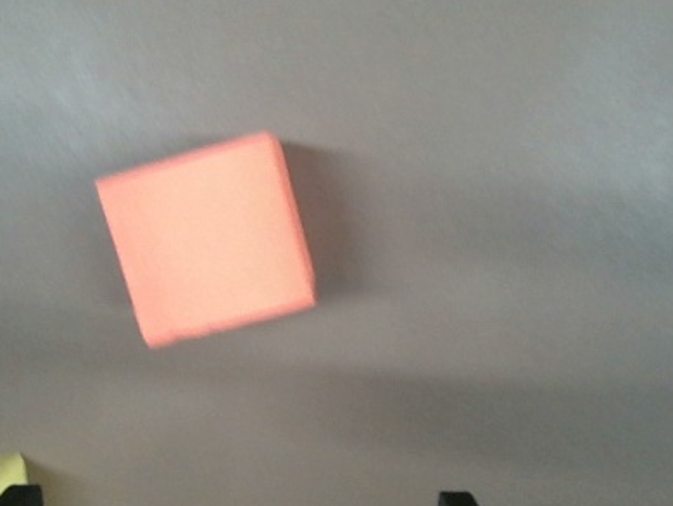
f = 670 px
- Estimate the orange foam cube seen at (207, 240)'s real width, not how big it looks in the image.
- About 2.5 inches
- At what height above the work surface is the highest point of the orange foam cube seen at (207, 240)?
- About 2.3 inches
